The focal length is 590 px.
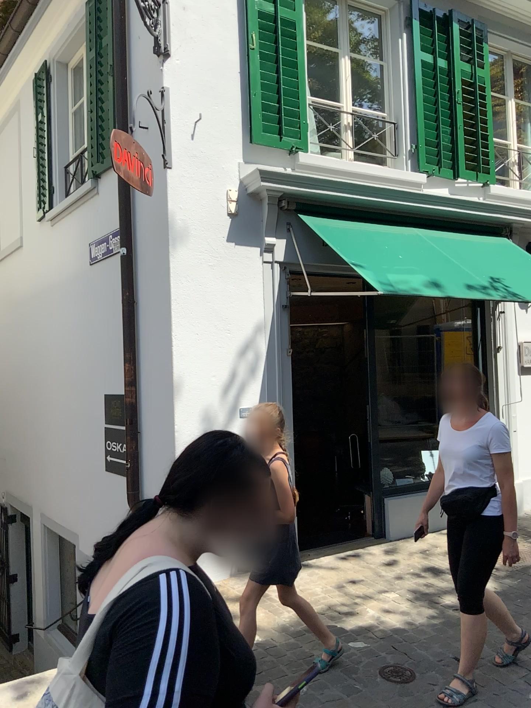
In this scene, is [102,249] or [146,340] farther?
[102,249]

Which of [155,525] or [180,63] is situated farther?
[180,63]

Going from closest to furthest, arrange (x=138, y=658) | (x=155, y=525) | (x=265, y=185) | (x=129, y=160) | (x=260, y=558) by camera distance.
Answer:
(x=138, y=658), (x=155, y=525), (x=260, y=558), (x=129, y=160), (x=265, y=185)

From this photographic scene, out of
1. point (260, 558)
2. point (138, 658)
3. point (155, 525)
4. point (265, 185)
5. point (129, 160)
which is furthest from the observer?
point (265, 185)

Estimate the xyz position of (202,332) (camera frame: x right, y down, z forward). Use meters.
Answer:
(-0.49, -0.15, 4.47)

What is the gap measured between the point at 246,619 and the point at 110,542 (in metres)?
2.30

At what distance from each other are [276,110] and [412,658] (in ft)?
13.3

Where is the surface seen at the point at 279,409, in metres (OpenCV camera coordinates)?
(0.07, 0.30, 3.04)

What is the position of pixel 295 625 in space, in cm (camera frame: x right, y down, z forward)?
(18, 164, 354)

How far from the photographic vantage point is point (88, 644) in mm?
1022

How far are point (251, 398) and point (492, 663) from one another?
7.78 ft

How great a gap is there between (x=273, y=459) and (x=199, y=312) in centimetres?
181

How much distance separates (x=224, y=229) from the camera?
4.59 meters

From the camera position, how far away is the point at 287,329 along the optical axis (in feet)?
16.0

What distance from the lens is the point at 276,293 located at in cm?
479

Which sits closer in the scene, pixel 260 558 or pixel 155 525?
pixel 155 525

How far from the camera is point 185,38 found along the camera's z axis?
4.53 meters

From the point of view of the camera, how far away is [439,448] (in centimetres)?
314

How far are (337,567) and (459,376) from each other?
233 cm

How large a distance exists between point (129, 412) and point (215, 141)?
88.4 inches

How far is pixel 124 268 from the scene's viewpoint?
478cm

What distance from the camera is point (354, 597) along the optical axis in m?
3.98

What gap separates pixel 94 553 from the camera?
121cm
